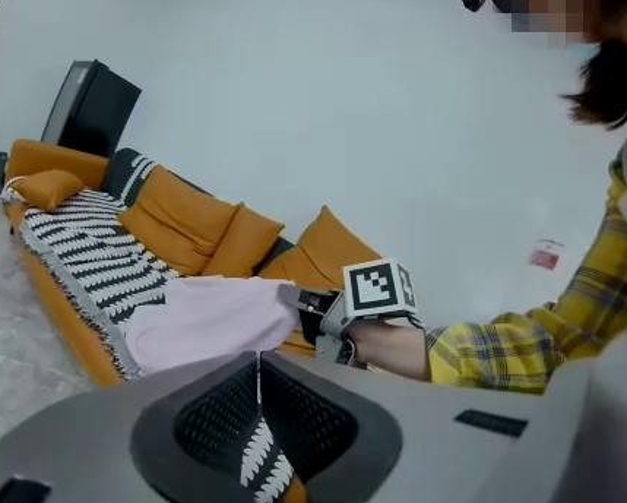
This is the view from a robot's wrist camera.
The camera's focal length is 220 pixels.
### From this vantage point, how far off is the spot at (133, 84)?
946 millimeters

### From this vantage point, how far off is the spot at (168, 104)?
940 millimeters

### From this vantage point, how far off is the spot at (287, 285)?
341 millimeters

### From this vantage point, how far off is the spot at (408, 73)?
810 millimeters

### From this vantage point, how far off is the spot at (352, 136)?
858 millimeters

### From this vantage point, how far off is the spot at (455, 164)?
820 millimeters

